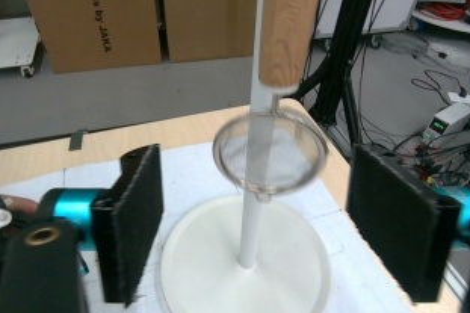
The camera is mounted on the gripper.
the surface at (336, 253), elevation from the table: 0.000 metres.
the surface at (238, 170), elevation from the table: 0.238 metres.
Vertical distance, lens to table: 0.380 metres.
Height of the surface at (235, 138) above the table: 0.257 metres.
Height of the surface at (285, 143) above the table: 0.260 metres.
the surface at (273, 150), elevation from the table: 0.255 metres.
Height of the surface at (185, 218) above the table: 0.016 metres.
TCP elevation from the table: 0.300 metres.
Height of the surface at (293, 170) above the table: 0.244 metres.
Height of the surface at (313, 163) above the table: 0.250 metres.
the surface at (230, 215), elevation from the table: 0.015 metres.
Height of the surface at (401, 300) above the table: 0.000 metres.
